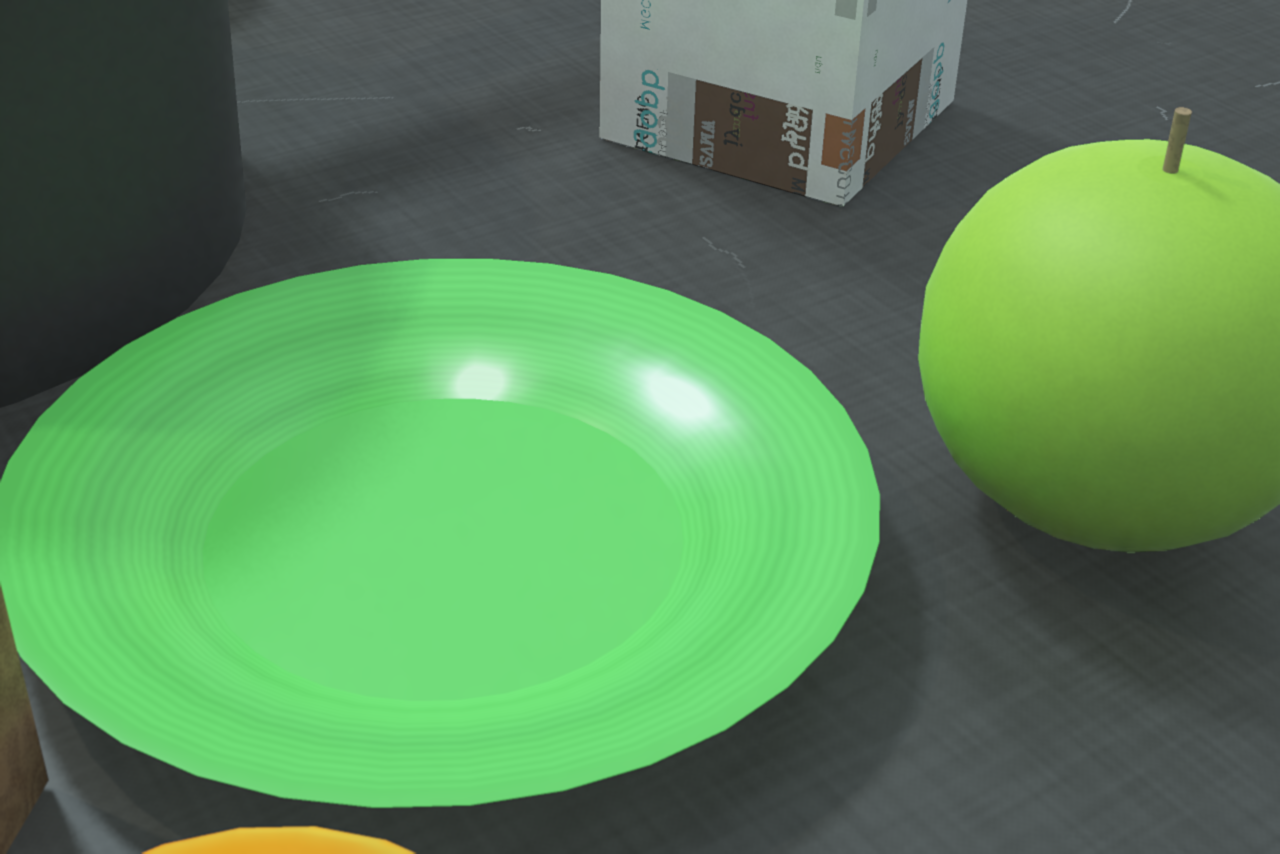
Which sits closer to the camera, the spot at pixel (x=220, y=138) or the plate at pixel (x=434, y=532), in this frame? plate at pixel (x=434, y=532)
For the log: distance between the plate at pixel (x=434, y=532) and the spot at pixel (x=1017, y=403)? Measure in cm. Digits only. 9.8
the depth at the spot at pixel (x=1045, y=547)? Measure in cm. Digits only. 30.3
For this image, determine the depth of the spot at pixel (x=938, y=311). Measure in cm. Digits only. 28.9
